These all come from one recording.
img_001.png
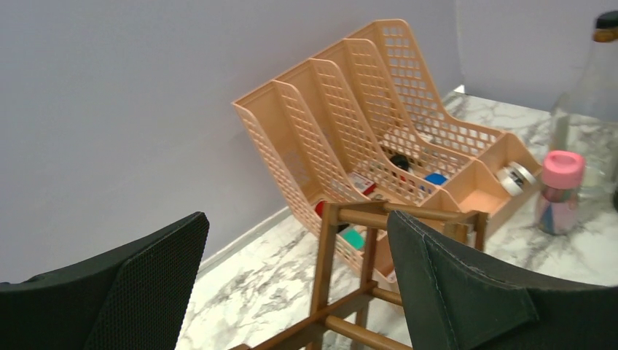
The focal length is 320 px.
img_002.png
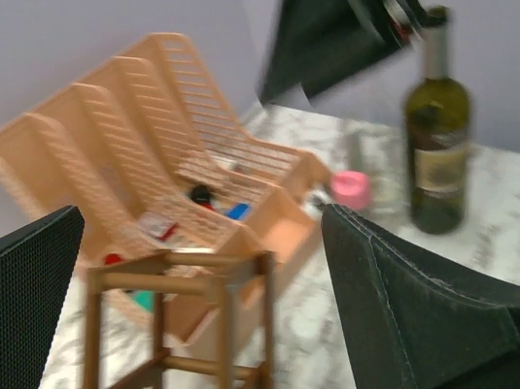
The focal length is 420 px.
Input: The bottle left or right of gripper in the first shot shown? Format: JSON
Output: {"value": "right"}
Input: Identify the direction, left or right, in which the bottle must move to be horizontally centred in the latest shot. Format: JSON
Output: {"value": "left"}
